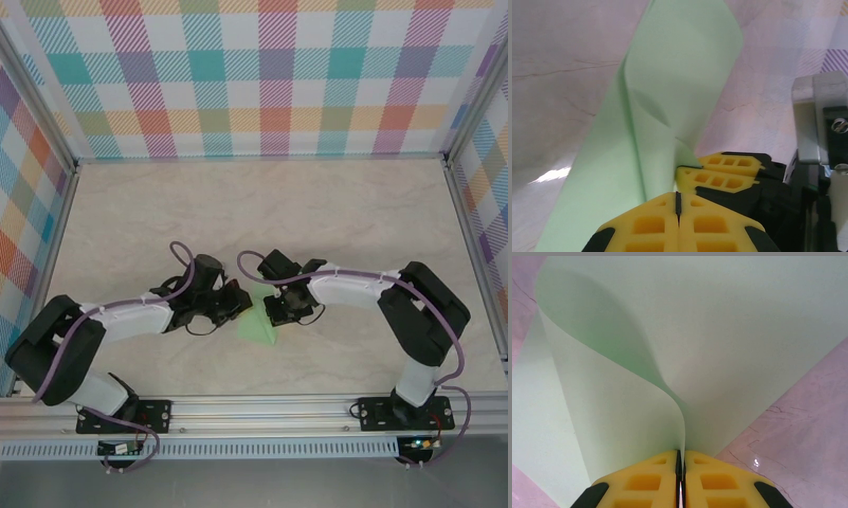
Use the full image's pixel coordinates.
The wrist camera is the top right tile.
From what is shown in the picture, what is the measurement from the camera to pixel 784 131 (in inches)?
16.51

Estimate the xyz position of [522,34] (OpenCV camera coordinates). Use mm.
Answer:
(-56, -33, 73)

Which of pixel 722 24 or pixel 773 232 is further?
pixel 722 24

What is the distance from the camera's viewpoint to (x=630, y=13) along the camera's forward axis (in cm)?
10.1

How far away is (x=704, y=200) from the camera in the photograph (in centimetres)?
8.0

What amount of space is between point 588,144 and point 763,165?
11.4 centimetres

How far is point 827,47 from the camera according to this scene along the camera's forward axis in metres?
0.522

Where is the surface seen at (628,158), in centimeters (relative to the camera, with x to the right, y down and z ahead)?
(-3.0, 2.0, 12.8)

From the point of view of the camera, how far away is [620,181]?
0.419ft

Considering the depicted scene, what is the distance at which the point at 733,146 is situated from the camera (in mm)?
245

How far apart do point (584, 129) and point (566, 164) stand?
19 millimetres

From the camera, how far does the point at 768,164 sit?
14.4cm

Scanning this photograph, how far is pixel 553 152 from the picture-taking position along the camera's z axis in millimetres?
93

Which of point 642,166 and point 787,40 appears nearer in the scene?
point 642,166

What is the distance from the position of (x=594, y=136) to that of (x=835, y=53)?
683 millimetres

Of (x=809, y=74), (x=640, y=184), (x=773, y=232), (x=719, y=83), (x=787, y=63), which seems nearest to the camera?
(x=773, y=232)

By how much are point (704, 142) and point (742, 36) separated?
4.07 inches

